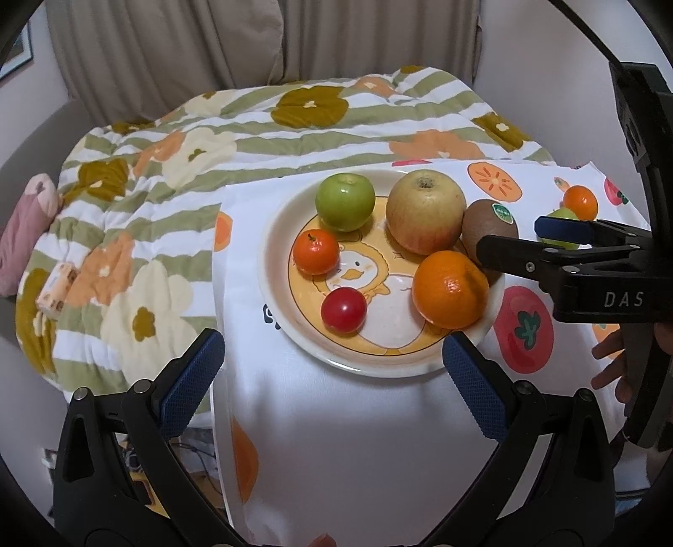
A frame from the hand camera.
- which is wider irl, the green apple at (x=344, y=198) or the cherry tomato at (x=344, y=306)?
A: the green apple
B: the cherry tomato
- A
- As the camera sees it, how much left or right, up or down, and forward or back does the plate at (x=396, y=344) need to travel to get to the green apple at (x=344, y=198)?
A: 3.6 centimeters to the left / 11.0 centimeters up / 2.8 centimeters forward
B: 3.6 centimeters to the right / 11.0 centimeters down / 2.8 centimeters forward
C: 3.6 centimeters to the right / 11.0 centimeters up / 2.8 centimeters forward
D: 3.6 centimeters to the left / 11.0 centimeters down / 2.8 centimeters forward
- A
- To get the green apple to the cherry tomato at (x=344, y=306), which way does it have to go in the frame: down or up?
A: up
B: down
- B
